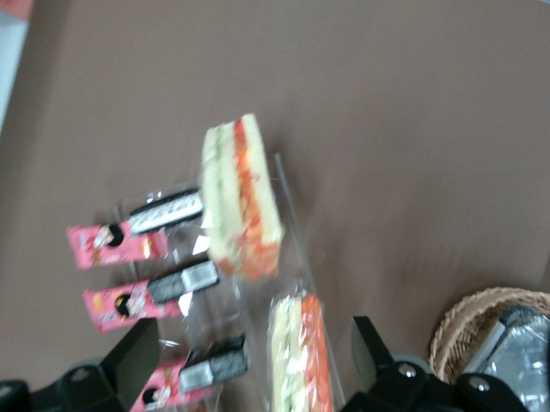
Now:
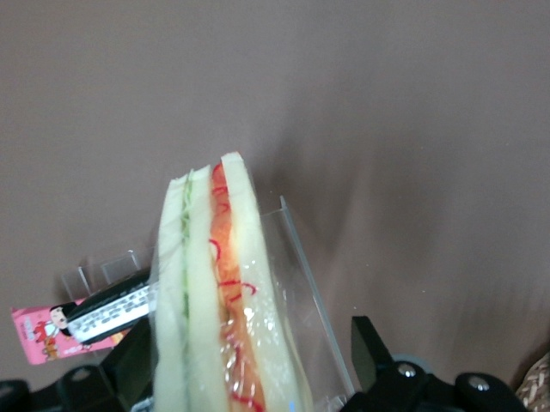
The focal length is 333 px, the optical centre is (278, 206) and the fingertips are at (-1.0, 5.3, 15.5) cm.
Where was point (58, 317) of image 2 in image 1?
[106, 231]
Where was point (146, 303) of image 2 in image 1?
[184, 208]
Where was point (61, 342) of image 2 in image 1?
[105, 251]
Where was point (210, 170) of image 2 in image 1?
[234, 123]
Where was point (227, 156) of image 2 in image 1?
[245, 116]
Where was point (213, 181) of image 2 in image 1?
[236, 127]
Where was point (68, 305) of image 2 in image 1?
[113, 223]
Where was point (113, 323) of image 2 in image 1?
[160, 219]
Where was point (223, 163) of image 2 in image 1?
[242, 119]
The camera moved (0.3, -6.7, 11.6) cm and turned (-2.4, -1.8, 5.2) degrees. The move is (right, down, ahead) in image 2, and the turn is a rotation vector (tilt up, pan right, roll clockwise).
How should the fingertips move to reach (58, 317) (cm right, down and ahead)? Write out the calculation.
Match in image 1: (106, 231)
Lens distortion: small
Corrected for the turn = (106, 231) rotated by (2.4, 1.8, -5.2) degrees = (122, 231)
Parallax in y = 231 - 317 = -86 px
Pixels from centre = 231 - 206 = 25 px
Depth = (focal length * move down - pixels from centre * move ahead) / parallax = (333 * (-6.7) - 25 * 11.6) / (-86) = (-2231.1 - 290) / (-86) = -2521.1 / (-86) = 29.3 cm
Right of the camera: about -19.7 cm
Down from the camera: about 9.9 cm
From the fingertips = (right, down, depth) - fingertips = (-19.7, 9.9, 29.3) - (-1.0, 5.3, 15.5) = (-18.7, 4.6, 13.8) cm
Would closing now pinch that exact spot? no
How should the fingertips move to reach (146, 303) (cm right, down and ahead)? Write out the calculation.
Match in image 1: (184, 208)
Lens distortion: small
Corrected for the turn = (184, 208) rotated by (2.4, 1.8, -5.2) degrees = (195, 202)
Parallax in y = 202 - 303 = -101 px
Pixels from centre = 202 - 206 = -4 px
Depth = (focal length * move down - pixels from centre * move ahead) / parallax = (333 * (-6.7) - (-4) * 11.6) / (-101) = (-2231.1 - (-46.4)) / (-101) = -2184.7 / (-101) = 21.6 cm
Right of the camera: about -8.7 cm
Down from the camera: about 6.4 cm
From the fingertips = (right, down, depth) - fingertips = (-8.7, 6.4, 21.6) - (-1.0, 5.3, 15.5) = (-7.7, 1.1, 6.1) cm
Would closing now pinch that exact spot? no
